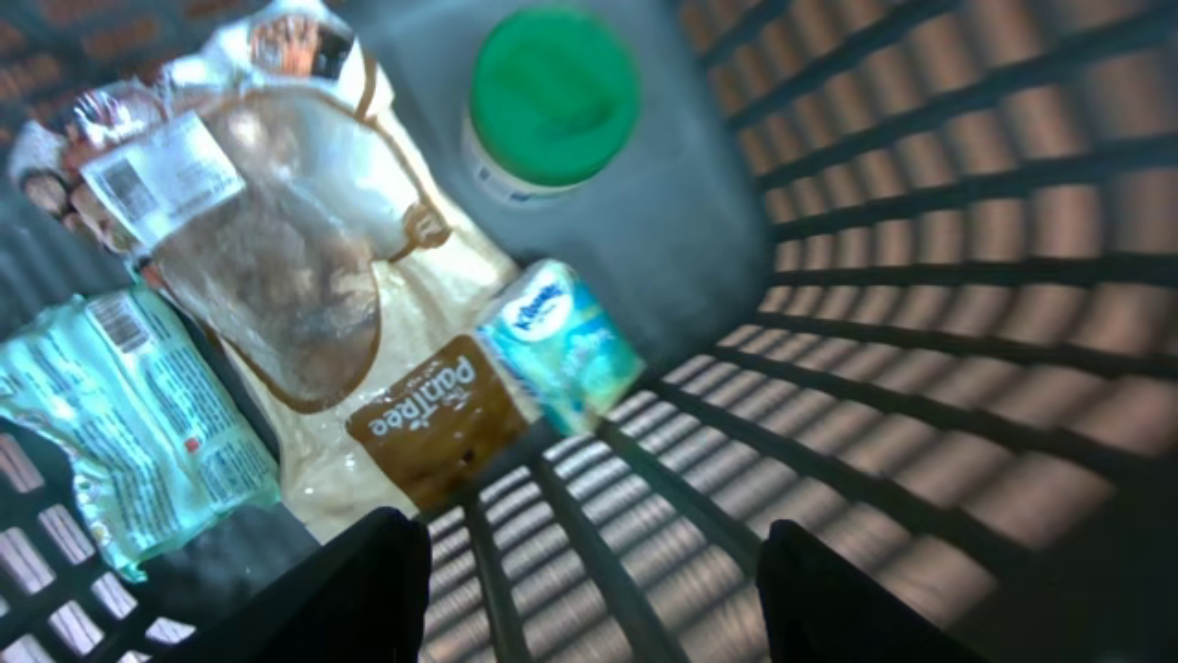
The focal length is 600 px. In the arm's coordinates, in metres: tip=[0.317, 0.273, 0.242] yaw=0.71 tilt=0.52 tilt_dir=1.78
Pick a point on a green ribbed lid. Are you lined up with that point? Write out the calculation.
Green ribbed lid: pixel (558, 91)
Spot straight below the gripper: (481, 400)
Gap right in the picture ≈ 0.023 m
Gap up in the picture ≈ 0.125 m
Picture right, in the arm's axes = (cos(yaw), sin(yaw)) = (cos(0.71), sin(0.71)) = (0.758, 0.652)
Picture up, in the arm's axes = (-sin(yaw), cos(yaw)) = (-0.652, 0.758)
Move = gap right · picture right + gap up · picture up = 0.023 · (0.758, 0.652) + 0.125 · (-0.652, 0.758) = (-0.064, 0.110) m
New position = tip + move = (0.317, 0.273) + (-0.064, 0.110) = (0.253, 0.383) m
Distance to move = √((-0.064)² + 0.110²) = 0.127 m
Lined up (within 0.02 m)? 0.127 ≥ 0.02, so no
